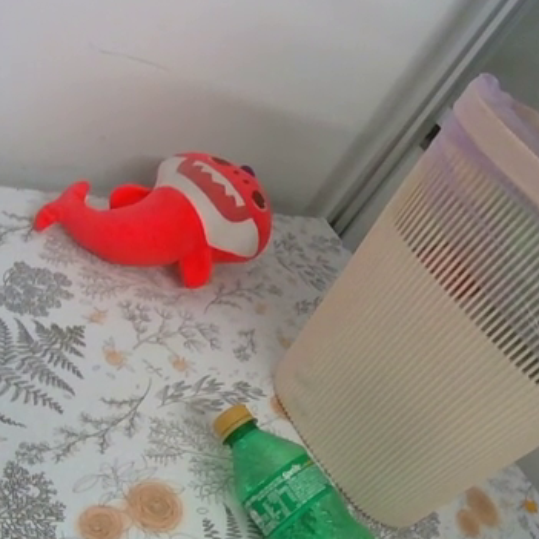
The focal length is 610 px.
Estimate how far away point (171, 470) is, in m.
0.44
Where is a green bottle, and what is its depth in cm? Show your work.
Pixel: (284, 492)
Edge pixels: (259, 527), (324, 476)
Size in pixels = √((324 − 259)² + (527 − 476)²) = 83 px
Physical size ≈ 5.8 cm
Distance from the camera = focal length × physical size ÷ size in pixels = 610 × 5.8 ÷ 83 = 42.6 cm
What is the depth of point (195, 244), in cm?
56.3
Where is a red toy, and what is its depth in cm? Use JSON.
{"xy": [206, 215], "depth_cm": 56.1}
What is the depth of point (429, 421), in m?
0.45
